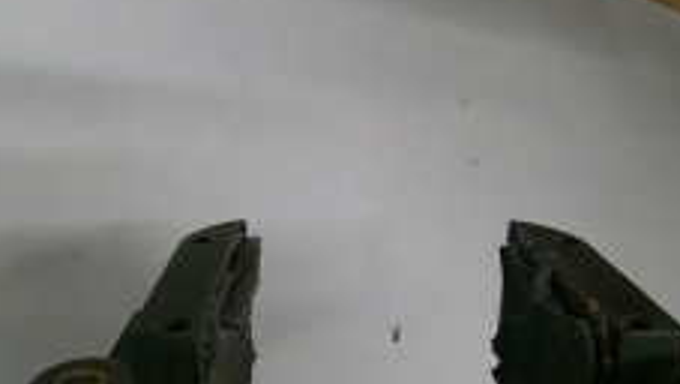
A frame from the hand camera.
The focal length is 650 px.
greater camera distance (pixel <190, 178>, pixel <217, 325>) = pixel <190, 178>
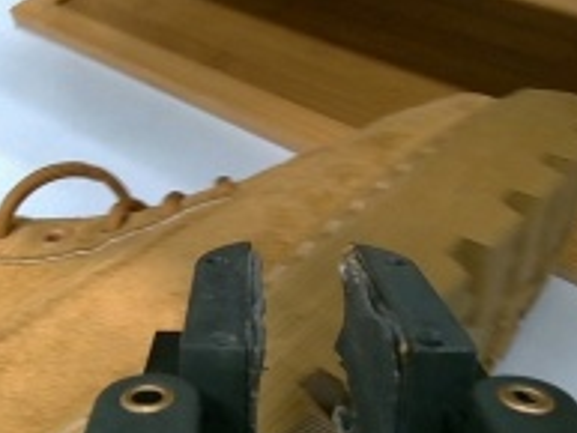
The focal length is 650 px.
greater camera distance (pixel <73, 111>, pixel <118, 294>) = pixel <73, 111>
